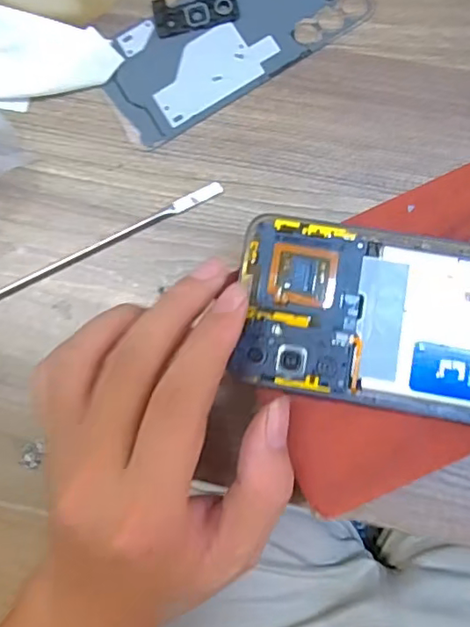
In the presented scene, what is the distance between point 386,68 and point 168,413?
0.730 ft

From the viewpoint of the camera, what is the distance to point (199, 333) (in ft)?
0.702

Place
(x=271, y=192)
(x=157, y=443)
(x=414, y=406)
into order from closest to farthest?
1. (x=157, y=443)
2. (x=414, y=406)
3. (x=271, y=192)

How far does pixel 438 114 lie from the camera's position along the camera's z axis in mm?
292

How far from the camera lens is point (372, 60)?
11.61 inches

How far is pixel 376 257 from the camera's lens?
24.0cm

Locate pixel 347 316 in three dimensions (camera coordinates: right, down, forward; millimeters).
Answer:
(49, 1, 240)

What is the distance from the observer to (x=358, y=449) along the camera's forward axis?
240 millimetres

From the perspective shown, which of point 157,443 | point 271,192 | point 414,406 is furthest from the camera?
point 271,192

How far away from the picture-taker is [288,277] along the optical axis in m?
0.242

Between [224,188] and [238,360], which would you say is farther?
[224,188]

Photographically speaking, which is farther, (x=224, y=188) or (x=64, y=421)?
(x=224, y=188)

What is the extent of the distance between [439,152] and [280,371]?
0.151 metres

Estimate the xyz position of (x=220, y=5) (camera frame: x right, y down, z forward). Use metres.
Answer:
(-0.008, -0.175, 0.299)

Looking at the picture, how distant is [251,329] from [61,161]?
0.152 metres

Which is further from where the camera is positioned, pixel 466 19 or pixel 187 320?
pixel 466 19

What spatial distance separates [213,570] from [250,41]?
264mm

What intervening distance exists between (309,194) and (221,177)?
4.9cm

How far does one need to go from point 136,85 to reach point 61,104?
0.045 meters

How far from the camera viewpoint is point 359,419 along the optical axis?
23.9 centimetres

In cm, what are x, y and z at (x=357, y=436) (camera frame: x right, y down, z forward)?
(5.2, 5.2, 24.0)

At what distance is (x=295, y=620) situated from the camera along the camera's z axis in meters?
0.421

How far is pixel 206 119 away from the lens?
298 mm
